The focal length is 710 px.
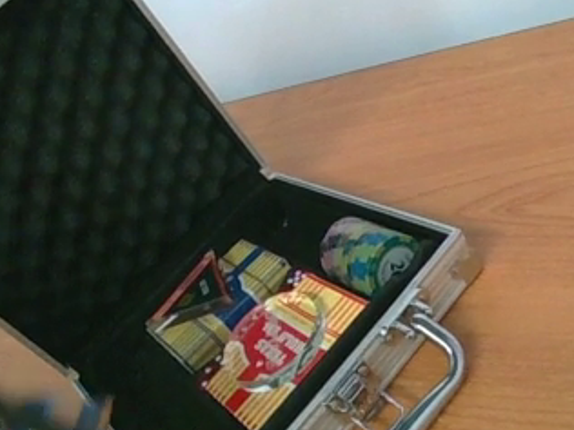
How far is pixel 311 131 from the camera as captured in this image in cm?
63.0

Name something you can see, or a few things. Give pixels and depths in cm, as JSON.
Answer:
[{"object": "case", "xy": [393, 338], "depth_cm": 35.9}, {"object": "card boxes", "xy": [266, 336], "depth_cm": 40.0}]

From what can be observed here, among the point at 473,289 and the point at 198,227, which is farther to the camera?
the point at 198,227

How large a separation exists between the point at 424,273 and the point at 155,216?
8.13 inches

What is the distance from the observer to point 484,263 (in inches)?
15.31

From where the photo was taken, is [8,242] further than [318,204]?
No

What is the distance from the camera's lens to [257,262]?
1.535 ft

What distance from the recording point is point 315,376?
354mm

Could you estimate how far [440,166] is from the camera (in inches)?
18.94

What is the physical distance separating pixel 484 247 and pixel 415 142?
5.62 inches

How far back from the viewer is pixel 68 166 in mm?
454

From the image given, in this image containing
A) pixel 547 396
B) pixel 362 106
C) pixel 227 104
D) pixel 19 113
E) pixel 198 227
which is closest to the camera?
pixel 547 396

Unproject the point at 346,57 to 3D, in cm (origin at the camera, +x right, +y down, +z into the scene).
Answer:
(5.9, -15.6, 70.4)

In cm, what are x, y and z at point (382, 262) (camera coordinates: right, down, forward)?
(5.2, 2.6, 38.3)

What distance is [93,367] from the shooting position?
0.473m

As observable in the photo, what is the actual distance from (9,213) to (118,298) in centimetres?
9.2

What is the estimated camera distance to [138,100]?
1.542ft

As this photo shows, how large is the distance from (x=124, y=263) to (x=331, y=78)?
298 millimetres
